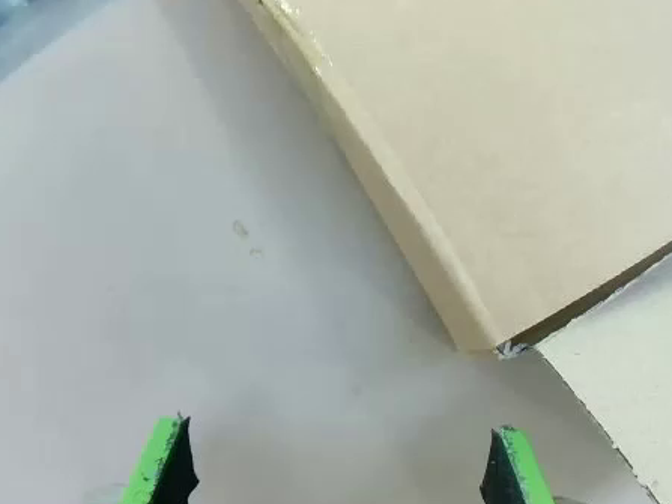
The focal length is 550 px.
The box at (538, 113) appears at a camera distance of 14.2 cm.
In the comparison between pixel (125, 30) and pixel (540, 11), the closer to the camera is pixel (540, 11).
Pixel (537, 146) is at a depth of 14.0 cm.
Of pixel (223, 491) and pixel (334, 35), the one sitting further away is pixel (223, 491).
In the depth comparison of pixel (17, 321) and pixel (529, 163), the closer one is pixel (529, 163).
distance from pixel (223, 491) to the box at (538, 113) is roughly 20.5 cm
